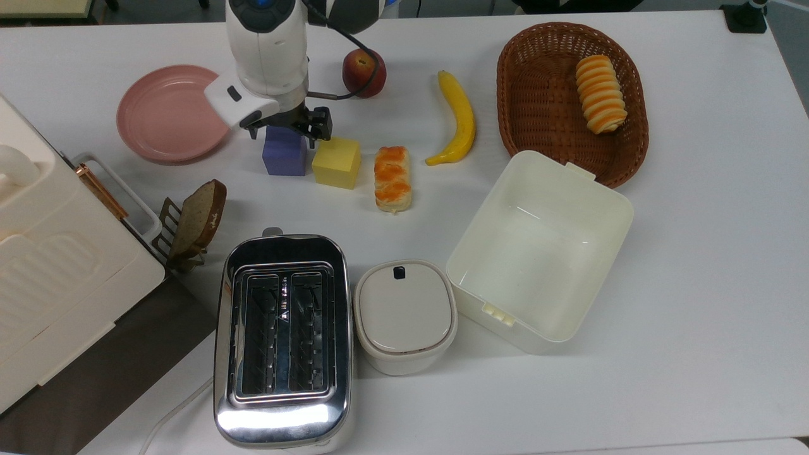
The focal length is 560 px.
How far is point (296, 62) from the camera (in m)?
0.644
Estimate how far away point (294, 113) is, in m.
0.767
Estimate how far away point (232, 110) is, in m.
0.696
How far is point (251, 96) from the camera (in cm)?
69.4
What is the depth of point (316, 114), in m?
0.815
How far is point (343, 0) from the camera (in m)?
0.646
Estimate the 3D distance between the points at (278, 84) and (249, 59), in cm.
5.9
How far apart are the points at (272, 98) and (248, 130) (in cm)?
19.8
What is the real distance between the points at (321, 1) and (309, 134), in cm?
24.5
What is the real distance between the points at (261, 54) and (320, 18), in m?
0.104
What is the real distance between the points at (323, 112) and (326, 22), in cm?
16.1
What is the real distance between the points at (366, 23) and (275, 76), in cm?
12.9
